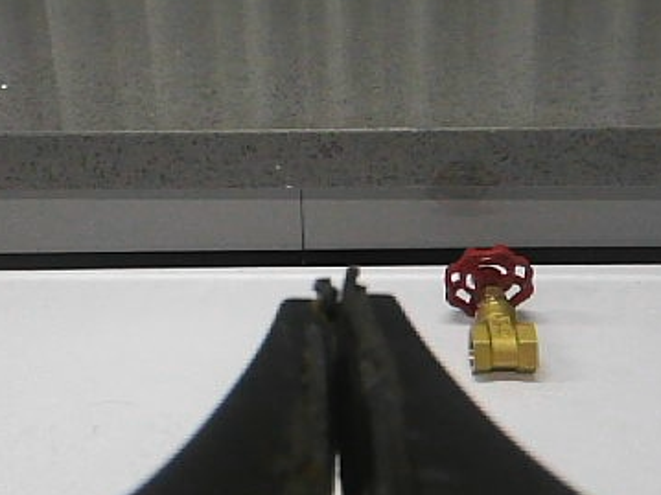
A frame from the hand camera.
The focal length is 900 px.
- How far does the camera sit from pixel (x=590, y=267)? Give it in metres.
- around 0.601 metres
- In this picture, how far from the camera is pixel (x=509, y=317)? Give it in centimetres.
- around 50.0 centimetres
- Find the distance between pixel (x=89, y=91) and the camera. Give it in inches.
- around 26.2 inches
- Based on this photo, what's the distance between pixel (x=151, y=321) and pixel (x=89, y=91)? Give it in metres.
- around 0.208 metres
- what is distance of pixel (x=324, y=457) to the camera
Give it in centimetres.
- around 8.6 centimetres
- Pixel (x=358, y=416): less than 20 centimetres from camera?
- yes
